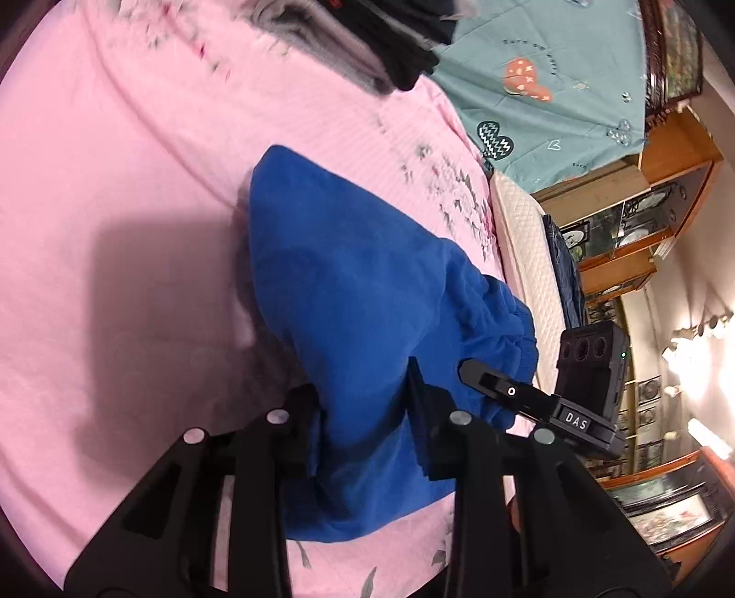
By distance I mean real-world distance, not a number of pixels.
* **point (x=522, y=282) / point (x=243, y=282) distance:** 62.6 centimeters
* **point (x=350, y=465) depth from viewpoint:** 9.0 centimeters
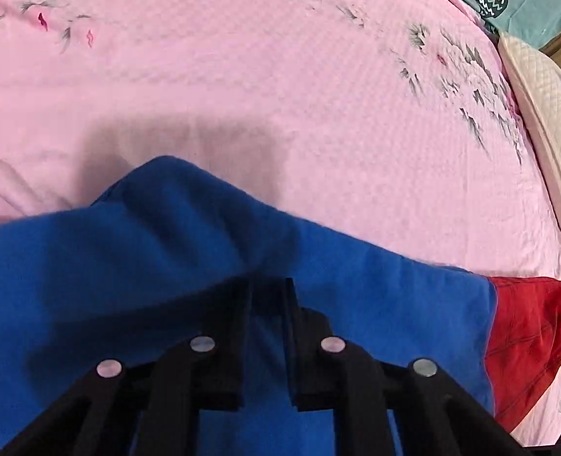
* **point (x=331, y=145) / point (x=246, y=444) distance:** 15.0 centimeters
* **point (x=126, y=207) depth from viewpoint:** 9.0 centimeters
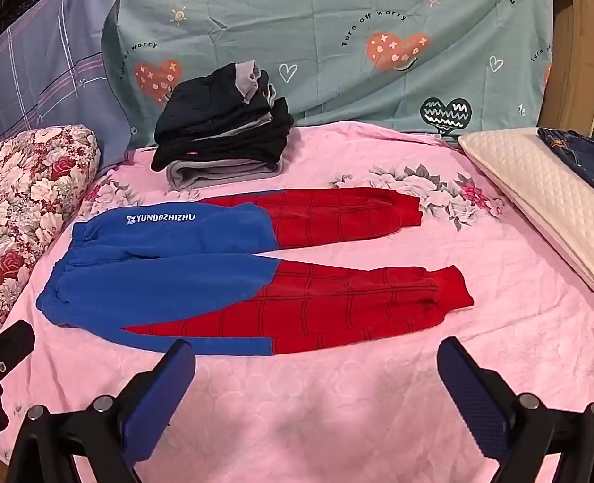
* **point (x=355, y=79) / point (x=309, y=135) distance:** 16.9 centimeters
* **point (x=381, y=342) depth from viewpoint:** 27.0 centimeters
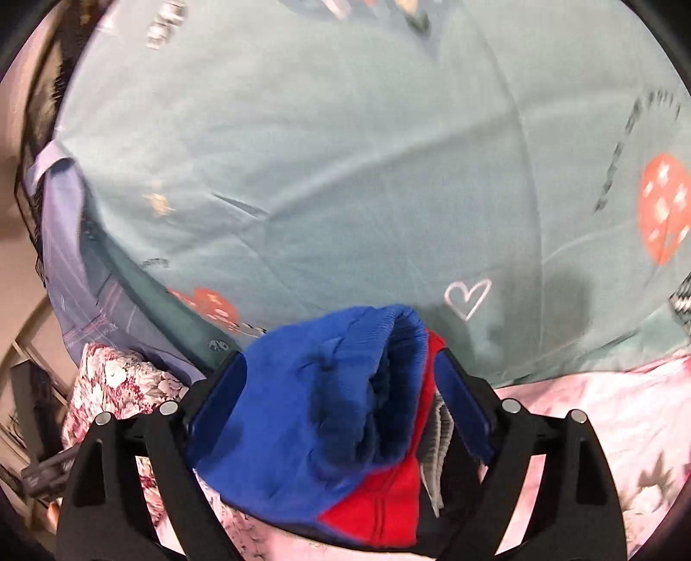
* **point (x=322, y=261) / point (x=336, y=147) distance:** 10.3 centimeters
* **point (x=191, y=215) depth from viewpoint:** 23.2 centimeters
